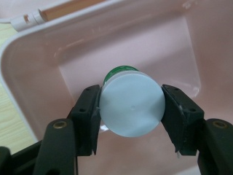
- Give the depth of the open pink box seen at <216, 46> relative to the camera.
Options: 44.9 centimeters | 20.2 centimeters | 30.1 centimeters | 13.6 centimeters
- 20.2 centimeters
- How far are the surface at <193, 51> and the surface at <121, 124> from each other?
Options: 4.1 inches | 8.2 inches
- 8.2 inches
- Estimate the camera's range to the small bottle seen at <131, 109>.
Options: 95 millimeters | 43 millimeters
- 95 millimeters
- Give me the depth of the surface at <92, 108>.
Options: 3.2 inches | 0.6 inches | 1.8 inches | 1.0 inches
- 3.2 inches
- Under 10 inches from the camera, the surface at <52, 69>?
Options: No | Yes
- Yes
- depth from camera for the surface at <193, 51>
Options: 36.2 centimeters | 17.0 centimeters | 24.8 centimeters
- 24.8 centimeters
